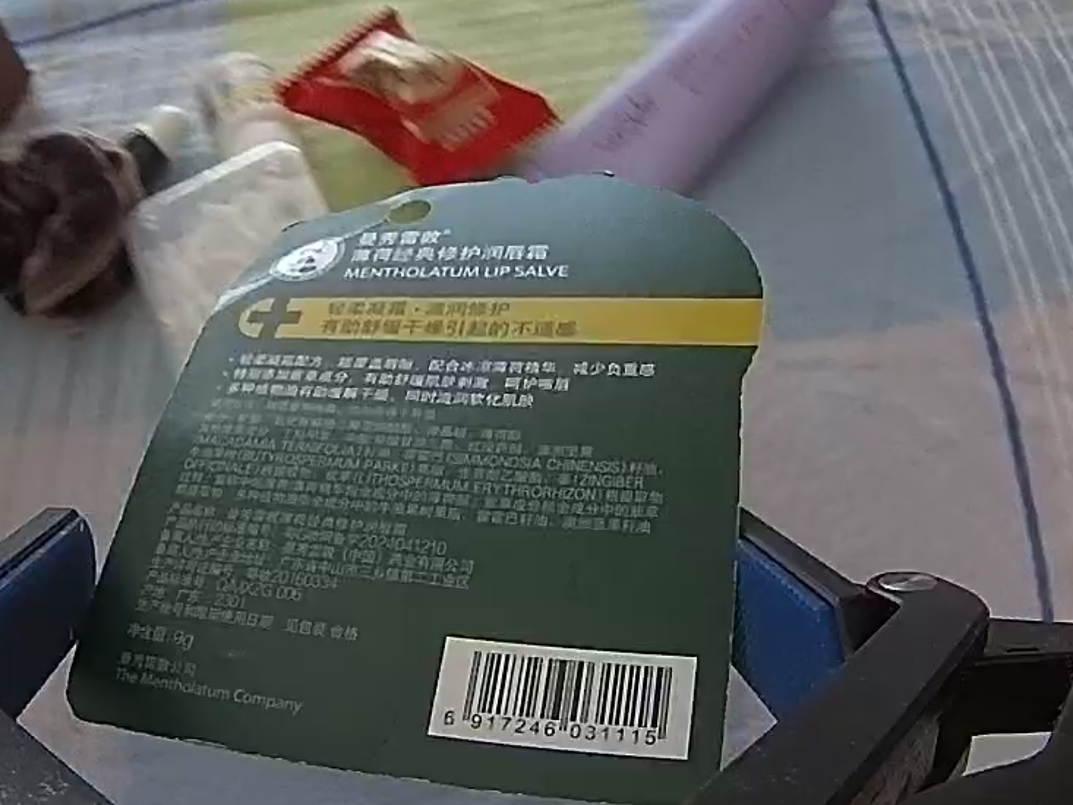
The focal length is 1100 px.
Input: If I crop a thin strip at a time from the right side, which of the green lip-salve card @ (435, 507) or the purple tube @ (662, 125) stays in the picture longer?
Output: the green lip-salve card
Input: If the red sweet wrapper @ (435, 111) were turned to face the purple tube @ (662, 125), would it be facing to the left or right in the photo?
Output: right
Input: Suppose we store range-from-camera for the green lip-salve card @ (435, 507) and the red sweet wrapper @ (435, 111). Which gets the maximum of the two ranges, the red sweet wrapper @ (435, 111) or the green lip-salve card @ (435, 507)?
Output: the red sweet wrapper
